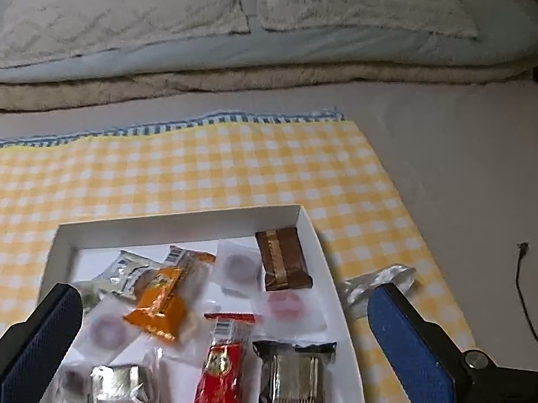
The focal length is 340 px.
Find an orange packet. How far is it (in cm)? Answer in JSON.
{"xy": [163, 301], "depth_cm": 34.2}
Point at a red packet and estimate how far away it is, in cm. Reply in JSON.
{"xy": [222, 379], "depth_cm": 28.3}
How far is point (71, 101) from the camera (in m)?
0.76
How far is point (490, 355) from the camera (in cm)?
29.0
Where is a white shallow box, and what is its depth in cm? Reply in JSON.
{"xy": [352, 385], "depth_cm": 26.6}
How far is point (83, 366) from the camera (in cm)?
30.8
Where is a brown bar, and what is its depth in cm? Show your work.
Location: (282, 259)
Edges: (262, 264), (303, 256)
Size in pixels = sqrt((303 - 262)^2 + (264 - 256)^2) = 42 px
Physical size ≈ 5.0 cm
Depth = focal length * physical size / size in pixels = 340 * 5.0 / 42 = 40.5 cm
